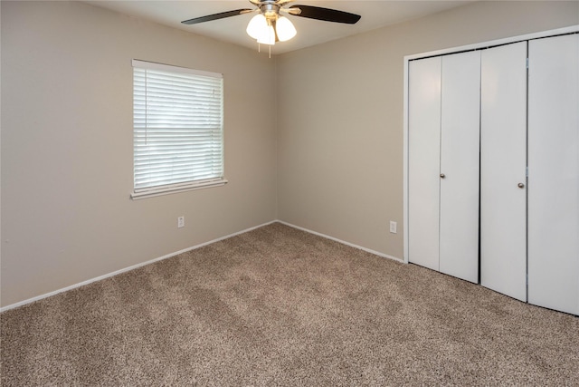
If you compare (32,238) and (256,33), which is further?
(32,238)

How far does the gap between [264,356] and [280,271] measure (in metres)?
1.22

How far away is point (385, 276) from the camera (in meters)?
2.95

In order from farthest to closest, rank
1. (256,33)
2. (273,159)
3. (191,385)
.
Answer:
(273,159) > (256,33) > (191,385)

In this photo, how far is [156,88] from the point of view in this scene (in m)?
3.19

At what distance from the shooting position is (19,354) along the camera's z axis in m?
1.89

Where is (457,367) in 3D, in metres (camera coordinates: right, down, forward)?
(0.96, 0.99, 1.79)

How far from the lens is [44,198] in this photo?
253cm

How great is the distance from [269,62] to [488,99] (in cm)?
281

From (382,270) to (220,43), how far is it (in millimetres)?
3120

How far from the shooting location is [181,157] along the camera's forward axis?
11.5 ft

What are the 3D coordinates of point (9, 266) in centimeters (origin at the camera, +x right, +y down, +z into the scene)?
(-214, 56, 240)

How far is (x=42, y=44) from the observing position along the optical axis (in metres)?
2.44

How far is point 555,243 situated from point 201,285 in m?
2.85

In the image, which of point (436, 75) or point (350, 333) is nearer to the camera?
point (350, 333)

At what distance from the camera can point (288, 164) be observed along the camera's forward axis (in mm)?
4457

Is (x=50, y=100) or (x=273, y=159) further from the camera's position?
(x=273, y=159)

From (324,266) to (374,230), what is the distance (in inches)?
29.2

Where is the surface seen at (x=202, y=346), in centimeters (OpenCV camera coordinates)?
(-55, 97, 198)

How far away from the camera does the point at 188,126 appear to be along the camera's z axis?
11.5 feet

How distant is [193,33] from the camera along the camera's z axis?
11.2ft

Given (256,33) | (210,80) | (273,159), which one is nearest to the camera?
(256,33)

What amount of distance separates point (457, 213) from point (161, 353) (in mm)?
2615
